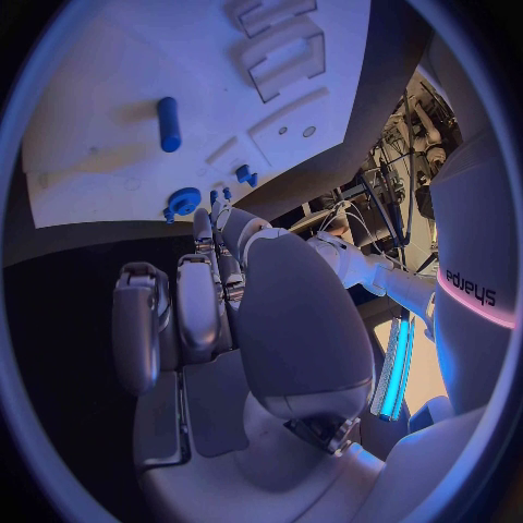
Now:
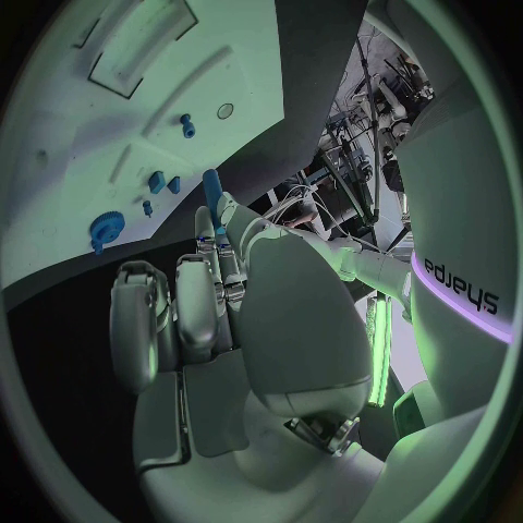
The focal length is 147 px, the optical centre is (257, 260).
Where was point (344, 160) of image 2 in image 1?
[381, 181]
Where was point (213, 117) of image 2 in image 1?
[299, 134]
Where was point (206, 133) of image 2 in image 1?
[290, 145]
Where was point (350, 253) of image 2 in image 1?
[382, 269]
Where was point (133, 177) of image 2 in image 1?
[227, 163]
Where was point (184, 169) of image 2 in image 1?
[263, 168]
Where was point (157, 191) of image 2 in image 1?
[242, 180]
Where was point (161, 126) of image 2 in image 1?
[265, 131]
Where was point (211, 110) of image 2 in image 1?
[301, 129]
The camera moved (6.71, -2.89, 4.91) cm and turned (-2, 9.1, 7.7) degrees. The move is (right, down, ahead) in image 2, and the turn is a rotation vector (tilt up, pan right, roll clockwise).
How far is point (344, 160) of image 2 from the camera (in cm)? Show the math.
Match in image 1: (381, 181)
Lens distortion: too large to triangulate
Estimated depth ~ 66.8 cm
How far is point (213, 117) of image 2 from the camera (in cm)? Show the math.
Match in image 1: (299, 134)
Lens distortion: too large to triangulate
Estimated depth ~ 14.1 cm
